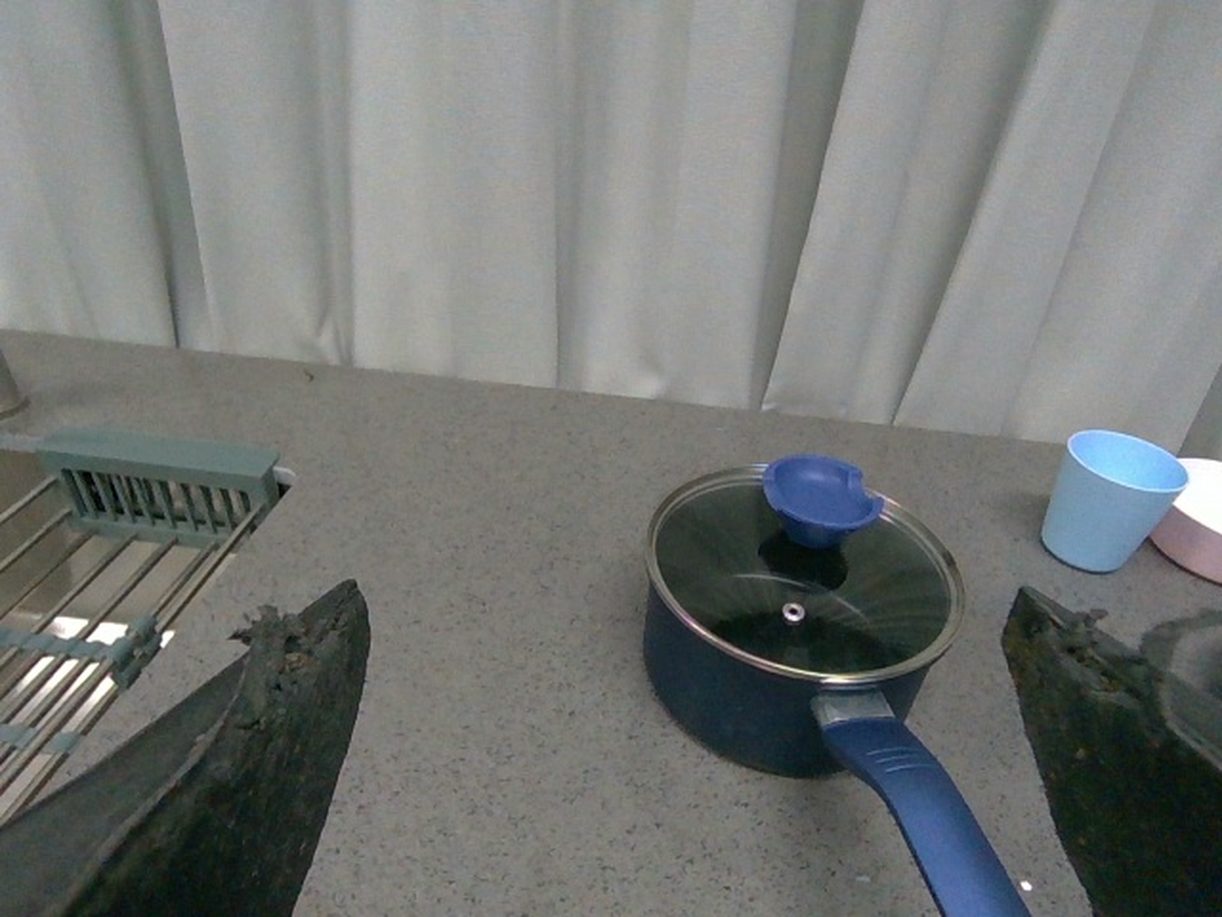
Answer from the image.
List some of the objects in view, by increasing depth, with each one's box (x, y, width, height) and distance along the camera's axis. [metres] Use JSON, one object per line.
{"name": "light blue cup", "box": [1043, 430, 145, 143], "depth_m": 0.509}
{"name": "white curtain", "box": [0, 0, 1222, 455], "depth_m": 0.585}
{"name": "metal dish rack", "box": [0, 430, 279, 393], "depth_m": 0.614}

